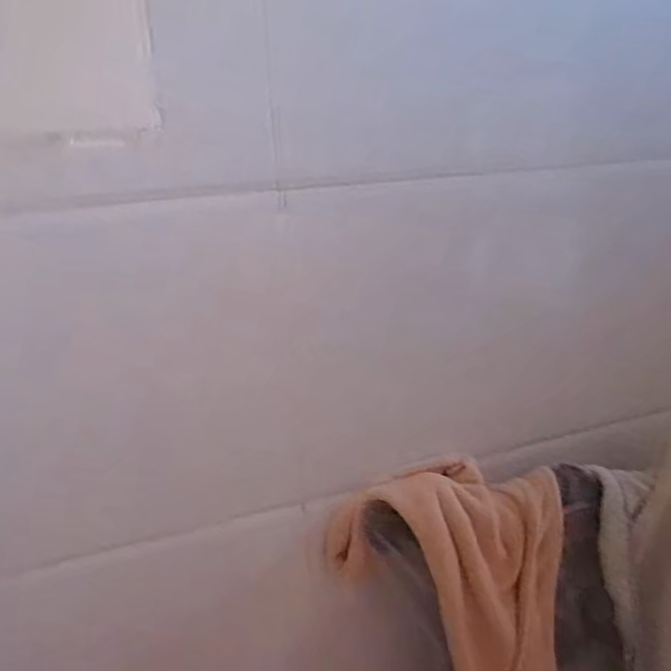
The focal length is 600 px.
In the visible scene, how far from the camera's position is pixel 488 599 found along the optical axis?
581 mm

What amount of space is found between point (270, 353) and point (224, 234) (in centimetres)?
12.5

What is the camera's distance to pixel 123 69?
0.452 m

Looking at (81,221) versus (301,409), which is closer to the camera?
(81,221)

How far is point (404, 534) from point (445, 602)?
7.8cm

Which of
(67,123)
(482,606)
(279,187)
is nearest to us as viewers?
(67,123)

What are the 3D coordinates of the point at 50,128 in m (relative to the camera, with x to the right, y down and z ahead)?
(-0.214, -0.152, 0.436)

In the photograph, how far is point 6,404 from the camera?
450 millimetres

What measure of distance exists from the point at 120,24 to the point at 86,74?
0.145ft

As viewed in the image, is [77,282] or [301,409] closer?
[77,282]

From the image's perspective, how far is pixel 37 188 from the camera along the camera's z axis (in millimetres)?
440

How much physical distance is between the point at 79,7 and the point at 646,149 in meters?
0.802

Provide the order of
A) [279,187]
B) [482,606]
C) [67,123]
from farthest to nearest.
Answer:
[482,606] > [279,187] > [67,123]

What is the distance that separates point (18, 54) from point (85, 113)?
0.188ft

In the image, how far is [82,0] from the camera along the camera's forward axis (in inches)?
17.11

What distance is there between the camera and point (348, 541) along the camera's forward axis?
1.911 feet

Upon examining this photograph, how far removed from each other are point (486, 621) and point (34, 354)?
48.8 centimetres

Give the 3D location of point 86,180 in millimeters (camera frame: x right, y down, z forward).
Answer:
(-195, -118, 454)

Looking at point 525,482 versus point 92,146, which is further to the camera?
point 525,482

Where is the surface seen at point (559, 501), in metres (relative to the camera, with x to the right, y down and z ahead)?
(0.220, 0.172, 0.627)

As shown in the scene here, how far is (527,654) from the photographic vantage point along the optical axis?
604 mm

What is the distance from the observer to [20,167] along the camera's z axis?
0.432 m

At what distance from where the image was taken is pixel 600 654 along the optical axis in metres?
0.695
